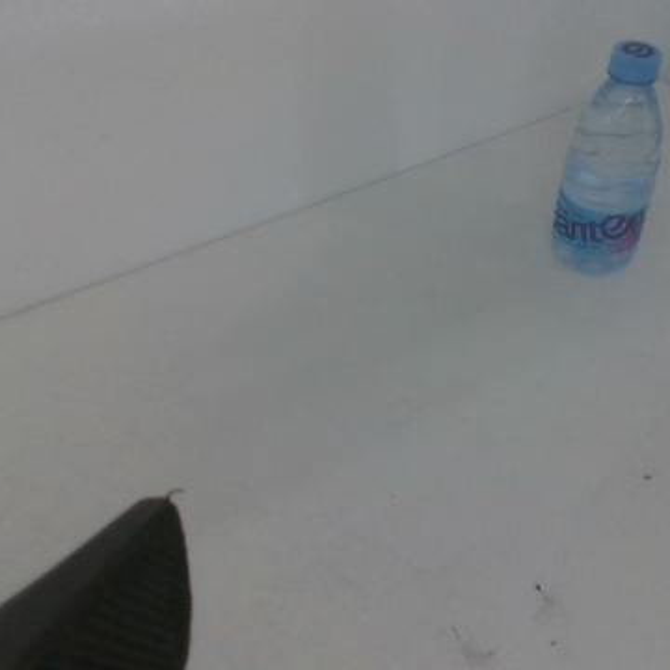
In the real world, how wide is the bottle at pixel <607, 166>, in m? Around 0.061 m
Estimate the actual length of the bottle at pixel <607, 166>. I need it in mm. Around 166 mm
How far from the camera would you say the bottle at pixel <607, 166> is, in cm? Around 55.5 cm
